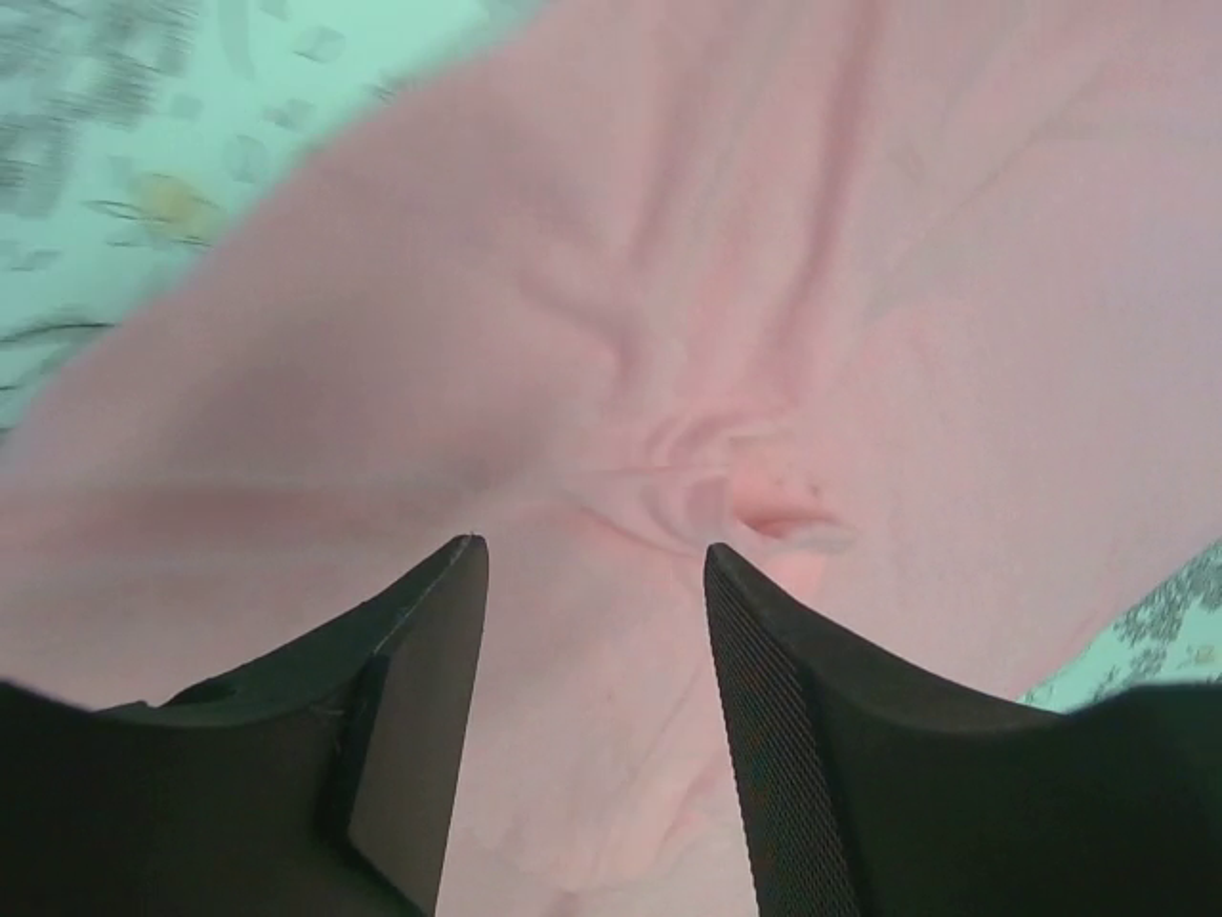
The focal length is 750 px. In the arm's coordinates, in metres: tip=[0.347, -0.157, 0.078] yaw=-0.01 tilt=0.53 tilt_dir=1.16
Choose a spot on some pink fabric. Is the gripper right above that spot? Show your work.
Pink fabric: pixel (837, 287)
Going straight down, the gripper lands at: (535, 435)
Error right in the image ≈ 0.089 m
Error up in the image ≈ 0.039 m
Image right, in the arm's axes = (cos(yaw), sin(yaw)) = (cos(-0.01), sin(-0.01)) = (1.000, -0.010)
Image up, in the arm's axes = (-sin(yaw), cos(yaw)) = (0.010, 1.000)
Move = error right × image right + error up × image up = 0.089 × (1.000, -0.010) + 0.039 × (0.010, 1.000) = (0.089, 0.038) m
Goal = tip + move = (0.347, -0.157) + (0.089, 0.038) = (0.436, -0.119) m
Length of the move = √(0.089² + 0.038²) = 0.097 m
Lined up (within 0.02 m)? 0.097 ≥ 0.02, so no
